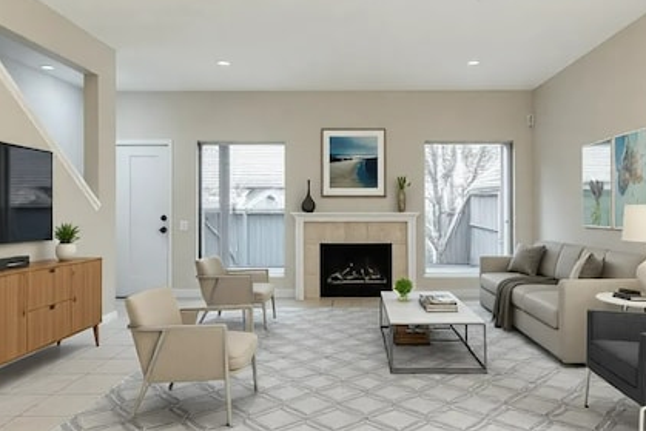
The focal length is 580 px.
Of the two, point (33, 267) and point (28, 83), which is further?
point (28, 83)

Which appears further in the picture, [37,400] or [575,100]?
[575,100]

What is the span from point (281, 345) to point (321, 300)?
2.51 m

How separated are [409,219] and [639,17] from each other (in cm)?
396

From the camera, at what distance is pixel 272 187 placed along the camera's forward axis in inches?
329

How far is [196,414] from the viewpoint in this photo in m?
3.59

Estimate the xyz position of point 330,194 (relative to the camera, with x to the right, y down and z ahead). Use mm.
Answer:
(118, -300, 8095)

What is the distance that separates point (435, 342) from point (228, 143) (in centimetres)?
440

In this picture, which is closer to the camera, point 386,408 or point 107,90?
point 386,408

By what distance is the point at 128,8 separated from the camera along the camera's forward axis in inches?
190

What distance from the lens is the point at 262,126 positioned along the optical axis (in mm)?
8147

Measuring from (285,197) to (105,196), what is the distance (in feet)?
8.81

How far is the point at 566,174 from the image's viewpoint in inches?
260

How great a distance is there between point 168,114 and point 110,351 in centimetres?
398

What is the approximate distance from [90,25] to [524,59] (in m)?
4.46

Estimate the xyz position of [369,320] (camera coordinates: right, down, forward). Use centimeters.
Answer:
(51, 114, 635)

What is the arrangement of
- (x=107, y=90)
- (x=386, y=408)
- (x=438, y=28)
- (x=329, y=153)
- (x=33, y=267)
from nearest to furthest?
1. (x=386, y=408)
2. (x=33, y=267)
3. (x=438, y=28)
4. (x=107, y=90)
5. (x=329, y=153)

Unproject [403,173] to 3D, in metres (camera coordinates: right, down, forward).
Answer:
(1.14, -0.60, 8.03)

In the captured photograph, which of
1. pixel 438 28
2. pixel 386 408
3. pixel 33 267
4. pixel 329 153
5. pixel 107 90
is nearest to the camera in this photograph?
pixel 386 408

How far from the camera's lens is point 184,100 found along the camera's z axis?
8177 millimetres

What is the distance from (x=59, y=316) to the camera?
4.64 meters

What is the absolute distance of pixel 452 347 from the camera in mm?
5060

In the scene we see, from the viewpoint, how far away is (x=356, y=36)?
17.8 ft
